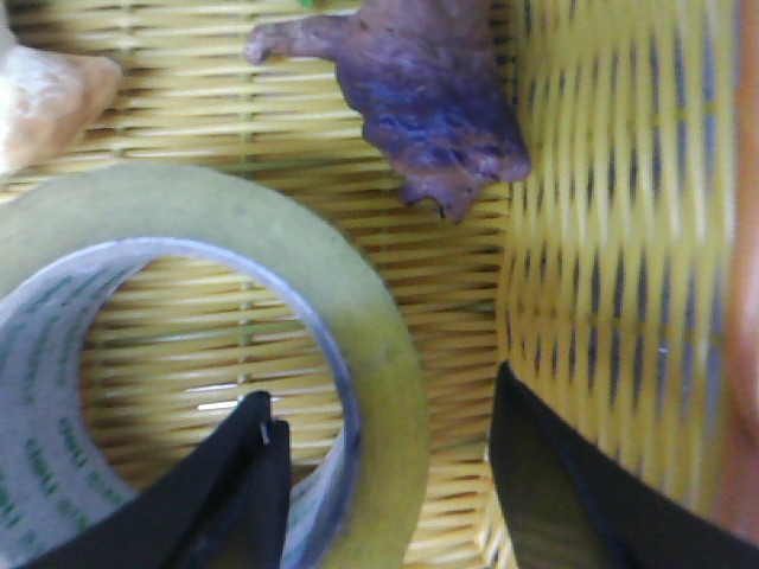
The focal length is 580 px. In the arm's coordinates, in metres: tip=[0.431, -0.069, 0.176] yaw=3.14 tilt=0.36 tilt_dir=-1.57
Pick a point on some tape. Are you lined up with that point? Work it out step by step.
Tape: at (83, 231)
Going straight down, the gripper lands at: (390, 430)
Error right in the picture ≈ -0.058 m
Error up in the picture ≈ 0.041 m
Picture right, in the arm's axes = (cos(yaw), sin(yaw)) = (cos(3.14), sin(3.14)) = (-1.000, 0.002)
Picture up, in the arm's axes = (-sin(yaw), cos(yaw)) = (-0.002, -1.000)
Move = error right · picture right + error up · picture up = -0.058 · (-1.000, 0.002) + 0.041 · (-0.002, -1.000) = (0.058, -0.041) m
Target = tip + move = (0.431, -0.069) + (0.058, -0.041) = (0.489, -0.110) m
Length of the move = √(0.058² + (-0.041)²) = 0.071 m
Lined up (within 0.02 m)? 0.071 ≥ 0.02, so no
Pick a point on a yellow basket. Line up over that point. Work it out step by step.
Yellow basket: at (584, 273)
Going straight down, the gripper lands at: (390, 430)
Error right in the picture ≈ 0.047 m
Error up in the picture ≈ 0.030 m
Picture right, in the arm's axes = (cos(yaw), sin(yaw)) = (cos(3.14), sin(3.14)) = (-1.000, 0.002)
Picture up, in the arm's axes = (-sin(yaw), cos(yaw)) = (-0.002, -1.000)
Move = error right · picture right + error up · picture up = 0.047 · (-1.000, 0.002) + 0.030 · (-0.002, -1.000) = (-0.047, -0.030) m
Target = tip + move = (0.431, -0.069) + (-0.047, -0.030) = (0.384, -0.099) m
Length of the move = √((-0.047)² + (-0.030)²) = 0.056 m
Lined up already (within 0.02 m)? 0.056 ≥ 0.02, so no
